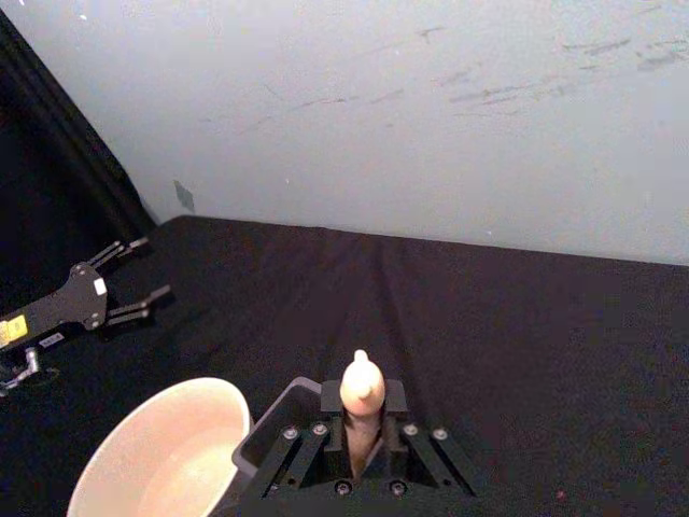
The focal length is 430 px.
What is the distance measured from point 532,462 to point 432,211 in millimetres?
283

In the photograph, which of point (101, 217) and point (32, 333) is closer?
point (32, 333)

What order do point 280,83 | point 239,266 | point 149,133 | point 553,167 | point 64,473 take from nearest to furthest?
point 553,167, point 64,473, point 280,83, point 239,266, point 149,133

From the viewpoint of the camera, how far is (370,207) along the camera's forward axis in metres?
0.536

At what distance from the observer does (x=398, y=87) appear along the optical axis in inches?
15.83

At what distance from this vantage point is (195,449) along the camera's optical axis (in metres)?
0.341

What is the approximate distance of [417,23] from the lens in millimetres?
352

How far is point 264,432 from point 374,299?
0.844 feet

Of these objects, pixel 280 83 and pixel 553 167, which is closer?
pixel 553 167

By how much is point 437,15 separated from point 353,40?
89 millimetres

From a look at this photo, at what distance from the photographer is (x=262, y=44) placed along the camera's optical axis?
469mm

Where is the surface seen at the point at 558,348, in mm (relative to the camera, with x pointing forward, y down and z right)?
(319, 68, 163)

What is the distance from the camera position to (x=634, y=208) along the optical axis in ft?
1.121

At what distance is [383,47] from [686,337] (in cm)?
33.1

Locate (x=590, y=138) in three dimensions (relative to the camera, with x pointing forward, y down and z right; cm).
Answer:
(32.8, -9.4, 19.4)

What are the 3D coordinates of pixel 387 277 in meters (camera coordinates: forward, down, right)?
(0.467, 0.020, 0.049)

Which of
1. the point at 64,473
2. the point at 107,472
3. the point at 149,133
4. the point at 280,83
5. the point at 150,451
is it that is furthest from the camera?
the point at 149,133

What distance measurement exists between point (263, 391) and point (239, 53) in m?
0.385

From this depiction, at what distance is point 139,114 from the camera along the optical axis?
2.427 feet

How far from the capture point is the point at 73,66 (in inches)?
30.41

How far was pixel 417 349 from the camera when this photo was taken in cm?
36.9

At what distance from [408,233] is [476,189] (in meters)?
0.121

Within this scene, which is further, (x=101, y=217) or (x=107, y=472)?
(x=101, y=217)
